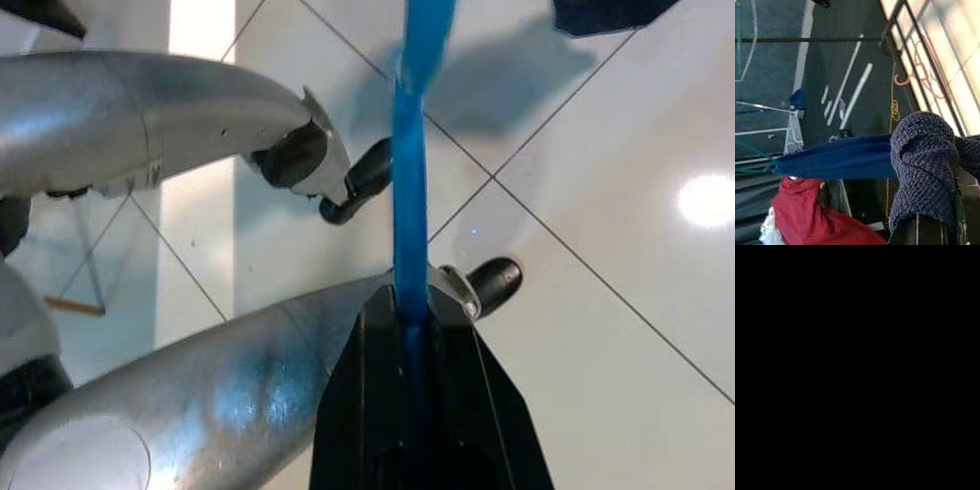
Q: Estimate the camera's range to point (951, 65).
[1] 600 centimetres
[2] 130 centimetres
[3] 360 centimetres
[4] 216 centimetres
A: [2] 130 centimetres
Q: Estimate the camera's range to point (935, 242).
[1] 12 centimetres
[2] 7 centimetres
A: [2] 7 centimetres
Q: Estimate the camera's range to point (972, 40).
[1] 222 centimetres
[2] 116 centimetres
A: [2] 116 centimetres
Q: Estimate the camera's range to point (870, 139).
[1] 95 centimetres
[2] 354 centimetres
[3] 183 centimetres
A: [1] 95 centimetres
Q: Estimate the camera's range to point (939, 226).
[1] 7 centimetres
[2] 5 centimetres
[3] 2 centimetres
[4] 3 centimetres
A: [1] 7 centimetres
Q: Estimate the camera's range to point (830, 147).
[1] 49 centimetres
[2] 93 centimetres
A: [2] 93 centimetres
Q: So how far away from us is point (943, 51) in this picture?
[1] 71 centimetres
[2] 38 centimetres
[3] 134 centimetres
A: [3] 134 centimetres
